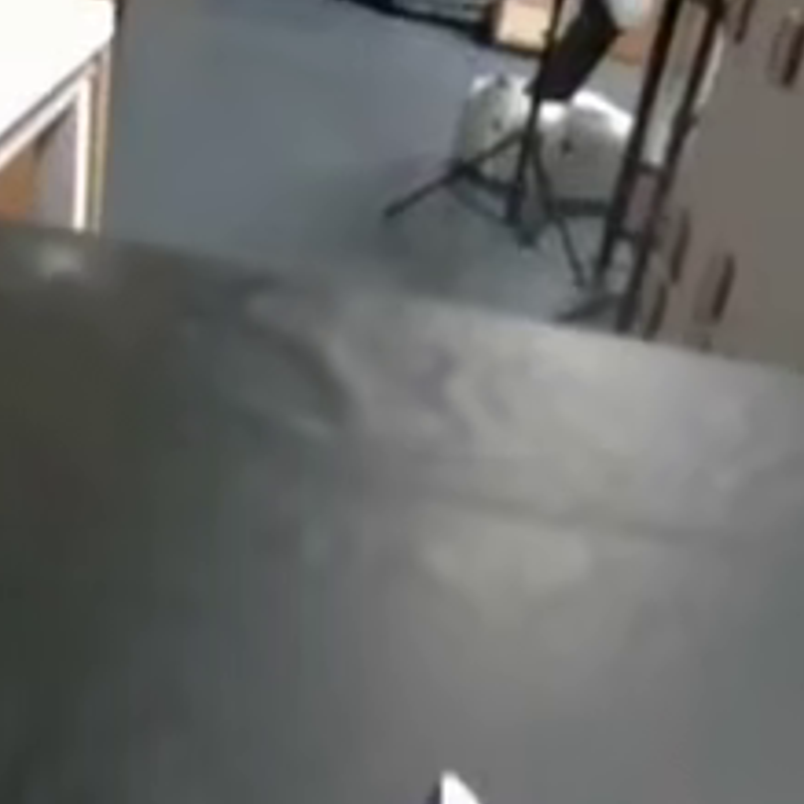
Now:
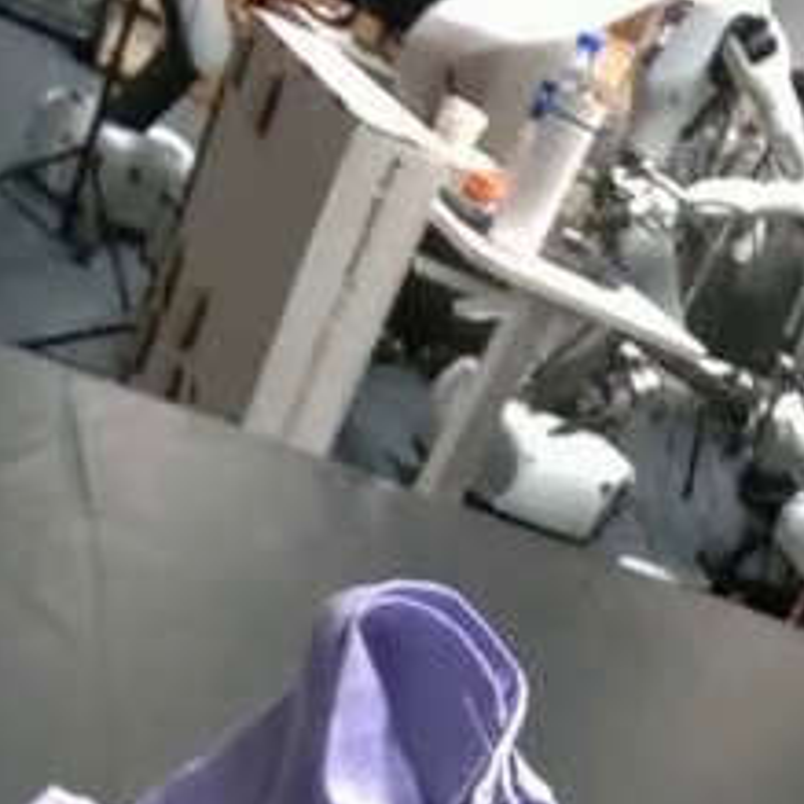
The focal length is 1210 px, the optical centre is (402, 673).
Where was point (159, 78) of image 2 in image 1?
[577, 44]
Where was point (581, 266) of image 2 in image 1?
out of view
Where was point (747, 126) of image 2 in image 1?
out of view
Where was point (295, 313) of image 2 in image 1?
out of view
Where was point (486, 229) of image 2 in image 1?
out of view
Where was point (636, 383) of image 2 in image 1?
out of view
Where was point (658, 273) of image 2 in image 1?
out of view
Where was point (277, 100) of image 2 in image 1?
out of view
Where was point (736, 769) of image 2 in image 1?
out of view
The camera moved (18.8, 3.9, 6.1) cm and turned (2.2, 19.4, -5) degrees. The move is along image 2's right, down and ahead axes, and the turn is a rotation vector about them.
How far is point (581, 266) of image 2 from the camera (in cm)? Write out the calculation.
Same point in image 1: out of view, so can't triangulate
Estimated depth ≈ 155.1 cm
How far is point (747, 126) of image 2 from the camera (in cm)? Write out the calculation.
Same point in image 1: out of view, so can't triangulate
Estimated depth ≈ 267.4 cm
